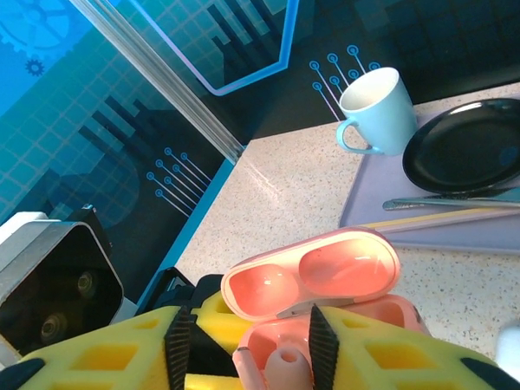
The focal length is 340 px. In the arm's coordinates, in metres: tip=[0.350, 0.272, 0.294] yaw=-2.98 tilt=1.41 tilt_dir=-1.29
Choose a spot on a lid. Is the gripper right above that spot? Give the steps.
Lid: at (312, 276)
Going straight down, the gripper lands at: (289, 352)
Gap right in the image ≈ 0.016 m
Gap up in the image ≈ 0.017 m
Image right, in the arm's axes = (cos(yaw), sin(yaw)) = (cos(-2.98), sin(-2.98)) = (-0.987, -0.161)
Image up, in the arm's axes = (-sin(yaw), cos(yaw)) = (0.161, -0.987)
Move = gap right * image right + gap up * image up = 0.016 * (-0.987, -0.161) + 0.017 * (0.161, -0.987) = (-0.013, -0.019) m
Target = tip + move = (0.350, 0.272) + (-0.013, -0.019) = (0.337, 0.253) m
Distance to move = sqrt((-0.013)^2 + (-0.019)^2) = 0.023 m
Lined up (within 0.02 m)? 0.023 >= 0.02, so no
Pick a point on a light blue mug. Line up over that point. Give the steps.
Light blue mug: at (380, 112)
Going straight down, the gripper lands at: (289, 352)
Gap right in the image ≈ 0.079 m
Gap up in the image ≈ 0.356 m
Image right, in the arm's axes = (cos(yaw), sin(yaw)) = (cos(-2.98), sin(-2.98)) = (-0.987, -0.161)
Image up, in the arm's axes = (-sin(yaw), cos(yaw)) = (0.161, -0.987)
Move = gap right * image right + gap up * image up = 0.079 * (-0.987, -0.161) + 0.356 * (0.161, -0.987) = (-0.021, -0.364) m
Target = tip + move = (0.350, 0.272) + (-0.021, -0.364) = (0.329, -0.092) m
Distance to move = sqrt((-0.021)^2 + (-0.364)^2) = 0.365 m
Lined up already (within 0.02 m)? 0.365 >= 0.02, so no
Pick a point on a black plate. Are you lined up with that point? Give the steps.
Black plate: at (468, 146)
Going straight down, the gripper lands at: (289, 352)
Gap right in the image ≈ 0.142 m
Gap up in the image ≈ 0.309 m
Image right, in the arm's axes = (cos(yaw), sin(yaw)) = (cos(-2.98), sin(-2.98)) = (-0.987, -0.161)
Image up, in the arm's axes = (-sin(yaw), cos(yaw)) = (0.161, -0.987)
Move = gap right * image right + gap up * image up = 0.142 * (-0.987, -0.161) + 0.309 * (0.161, -0.987) = (-0.090, -0.328) m
Target = tip + move = (0.350, 0.272) + (-0.090, -0.328) = (0.260, -0.056) m
Distance to move = sqrt((-0.090)^2 + (-0.328)^2) = 0.340 m
Lined up (within 0.02 m)? 0.340 >= 0.02, so no
